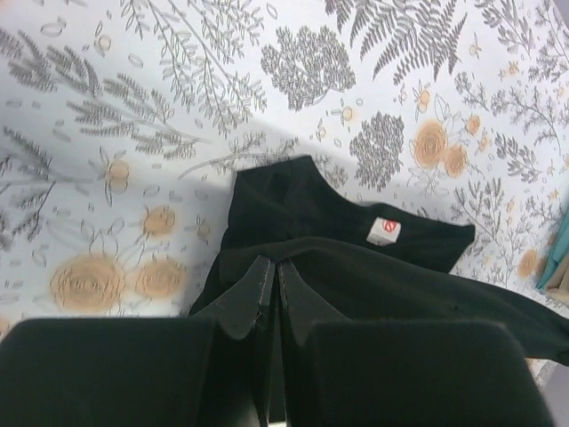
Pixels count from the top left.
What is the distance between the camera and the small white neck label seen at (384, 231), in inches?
11.9in
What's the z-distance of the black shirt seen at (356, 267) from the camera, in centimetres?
23.7cm
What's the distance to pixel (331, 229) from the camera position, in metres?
0.278m
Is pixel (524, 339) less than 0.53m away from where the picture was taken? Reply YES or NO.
YES
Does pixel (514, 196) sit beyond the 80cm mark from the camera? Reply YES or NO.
NO
